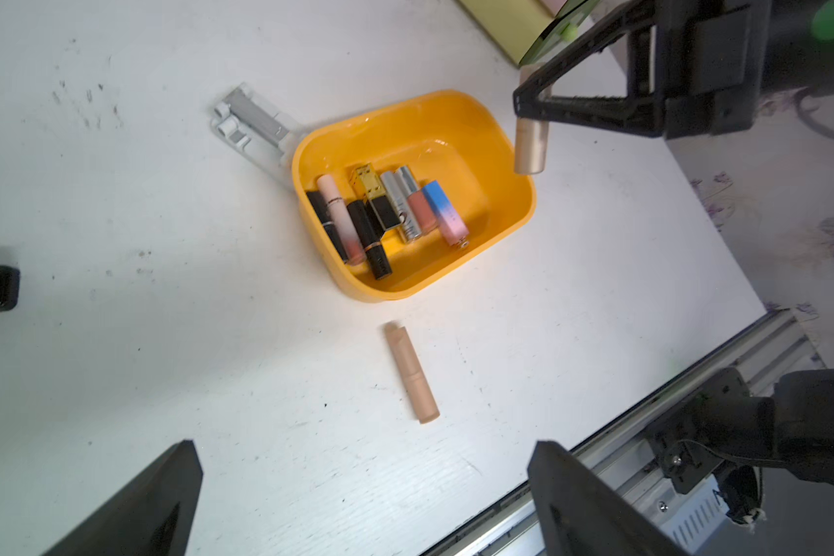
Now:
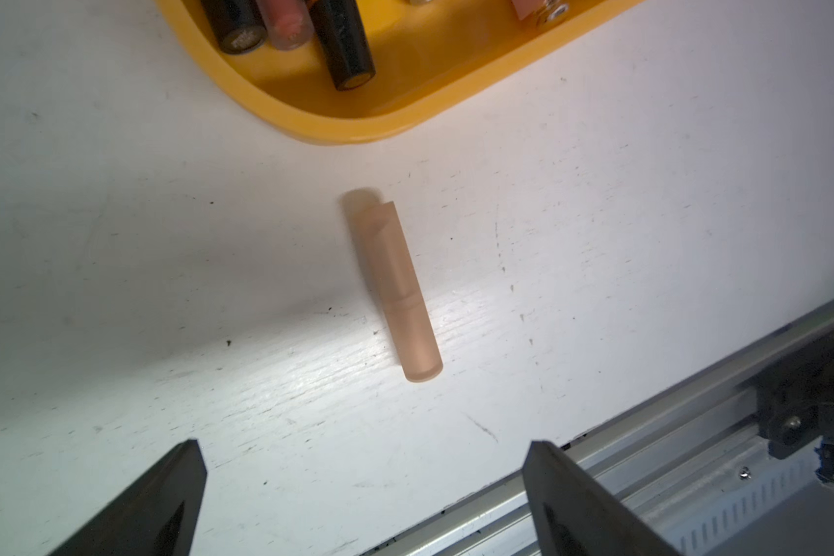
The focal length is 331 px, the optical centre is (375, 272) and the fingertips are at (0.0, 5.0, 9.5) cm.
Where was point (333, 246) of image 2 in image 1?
[377, 351]
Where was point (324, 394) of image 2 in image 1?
[375, 437]
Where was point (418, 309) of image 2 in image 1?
[421, 380]
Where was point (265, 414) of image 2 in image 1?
[343, 450]
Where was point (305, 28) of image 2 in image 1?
[363, 258]
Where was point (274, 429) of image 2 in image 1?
[348, 461]
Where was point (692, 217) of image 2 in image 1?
[564, 330]
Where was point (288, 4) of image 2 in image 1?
[357, 250]
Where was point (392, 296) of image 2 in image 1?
[407, 373]
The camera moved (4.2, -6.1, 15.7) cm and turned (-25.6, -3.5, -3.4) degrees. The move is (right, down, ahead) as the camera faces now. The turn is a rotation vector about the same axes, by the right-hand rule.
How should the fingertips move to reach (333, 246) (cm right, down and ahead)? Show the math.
Match in image 1: (377, 351)
Lens distortion: small
Without the rotation = (377, 351) rotated by (25.6, 3.5, 3.4) degrees = (397, 201)
Parallax in x = 397 − 333 = 64 px
Pixels from centre = 397 − 375 = 22 px
Depth = (focal length × move right − pixels from centre × move ahead) / parallax = (331 × 4.2 − 22 × 15.7) / 64 = (1390.2 − 345.4) / 64 = 1044.8 / 64 = 16.3 cm
Right of the camera = (x − centre x) × depth / focal length = (333 − 375) × 16.3 / 331 = -2.1 cm
Down from the camera = (y − centre y) × depth / focal length = (246 − 272) × 16.3 / 331 = -1.3 cm
Offset = (right, down, depth) − fingertips = (-2.1, -1.3, 16.3) − (0.0, 5.0, 9.5) = (-2.1, -6.3, 6.8) cm
Between the fingers? no
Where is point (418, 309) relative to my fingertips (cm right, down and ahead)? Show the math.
Match in image 1: (421, 380)
Lens distortion: small, but non-square pixels can throw off triangulation
Depth ≈ 15.7 cm
Right of the camera = (x − centre x) × depth / focal length = (418 − 375) × 15.7 / 331 = 2.0 cm
Down from the camera = (y − centre y) × depth / focal length = (309 − 272) × 15.7 / 331 = 1.8 cm
Offset = (right, down, depth) − fingertips = (2.0, 1.8, 15.7) − (0.0, 5.0, 9.5) = (2.0, -3.2, 6.2) cm
Between the fingers? no
